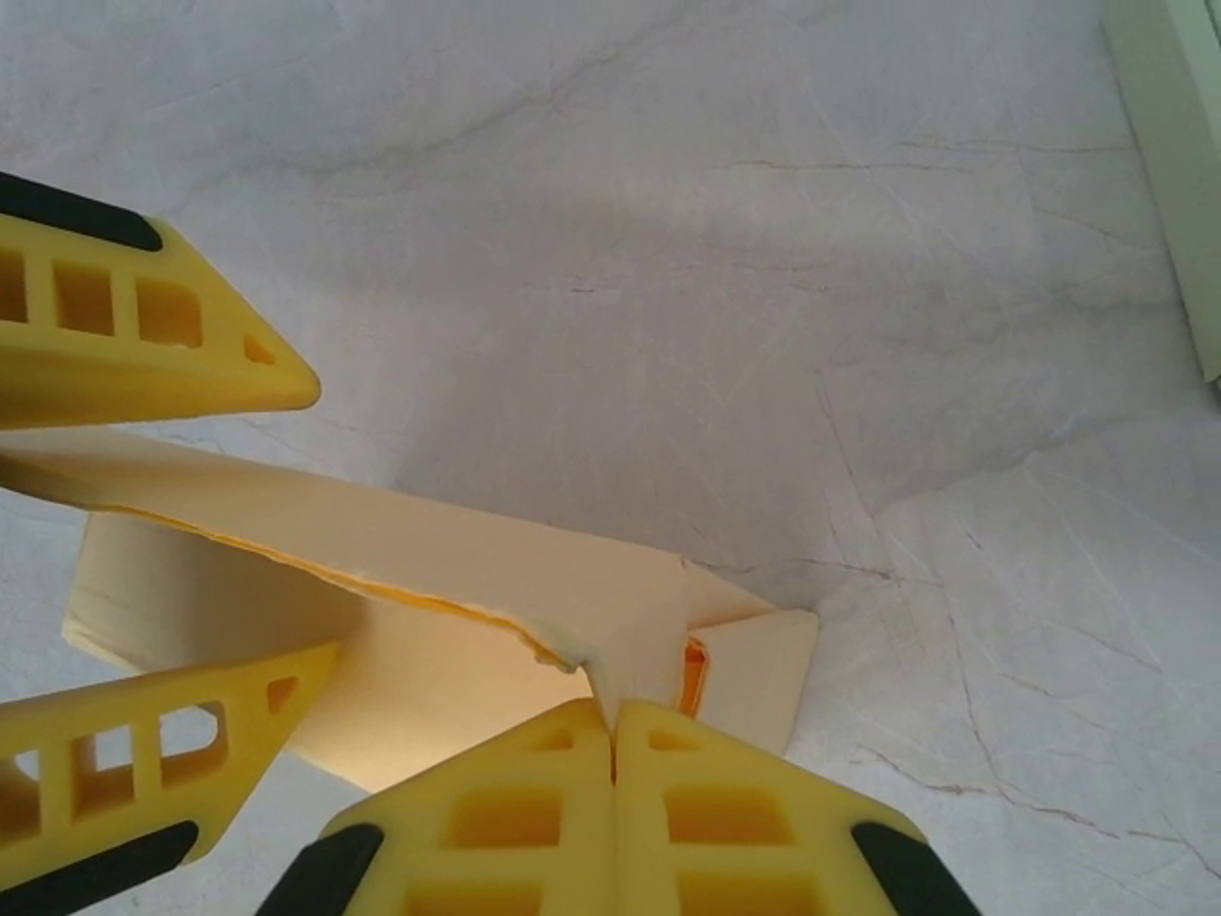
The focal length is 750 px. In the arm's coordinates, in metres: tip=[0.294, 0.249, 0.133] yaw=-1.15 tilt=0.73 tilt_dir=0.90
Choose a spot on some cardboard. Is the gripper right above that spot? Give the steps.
Cardboard: pixel (641, 615)
Where the gripper would land: (765, 669)
Error right in the image ≈ 0.004 m
Error up in the image ≈ 0.016 m
Image right, in the arm's axes = (cos(yaw), sin(yaw)) = (cos(-1.15), sin(-1.15)) = (0.408, -0.913)
Image up, in the arm's axes = (-sin(yaw), cos(yaw)) = (0.913, 0.408)
Move = error right * image right + error up * image up = 0.004 * (0.408, -0.913) + 0.016 * (0.913, 0.408) = (0.016, 0.003) m
Target = tip + move = (0.294, 0.249) + (0.016, 0.003) = (0.310, 0.252) m
Length of the move = sqrt(0.016^2 + 0.003^2) = 0.016 m
Lined up (within 0.02 m)? 0.016 < 0.02, so yes
